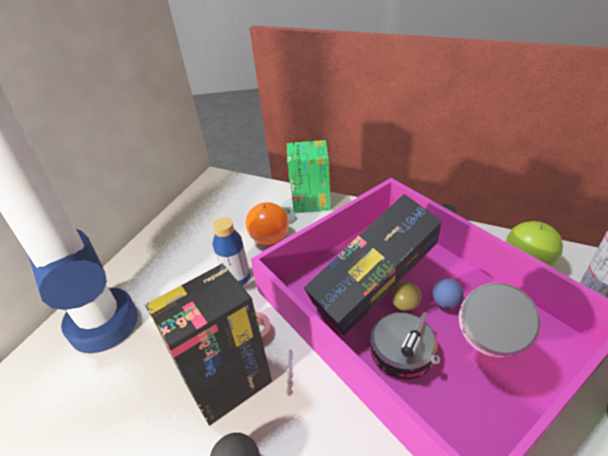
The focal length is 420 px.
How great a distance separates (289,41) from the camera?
3.223 feet

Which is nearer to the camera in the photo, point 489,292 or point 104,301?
point 489,292

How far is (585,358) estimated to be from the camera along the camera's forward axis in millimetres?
546

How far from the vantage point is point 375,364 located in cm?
55.7

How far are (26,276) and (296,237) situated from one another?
0.406 metres

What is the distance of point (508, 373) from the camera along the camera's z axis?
1.765 feet

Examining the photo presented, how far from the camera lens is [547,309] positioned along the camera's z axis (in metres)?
0.599

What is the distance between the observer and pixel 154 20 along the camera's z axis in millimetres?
734

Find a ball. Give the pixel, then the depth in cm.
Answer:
(447,293), 59.5 cm

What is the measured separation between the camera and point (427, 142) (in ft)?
3.277

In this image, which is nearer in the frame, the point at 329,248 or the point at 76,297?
the point at 76,297

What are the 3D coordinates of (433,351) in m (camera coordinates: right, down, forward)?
(0.164, 0.157, 0.532)

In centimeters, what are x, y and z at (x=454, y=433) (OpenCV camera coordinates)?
(17.5, 23.9, 48.9)

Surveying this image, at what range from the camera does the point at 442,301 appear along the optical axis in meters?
0.601

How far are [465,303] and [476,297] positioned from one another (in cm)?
1.5

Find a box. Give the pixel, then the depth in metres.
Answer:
(213, 340), 0.438 metres

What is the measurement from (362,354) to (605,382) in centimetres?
30.1

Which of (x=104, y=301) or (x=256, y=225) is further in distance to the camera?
(x=256, y=225)

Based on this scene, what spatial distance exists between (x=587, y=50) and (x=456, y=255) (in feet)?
1.467

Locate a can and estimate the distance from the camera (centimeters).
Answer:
[392, 341], 54.6 centimeters
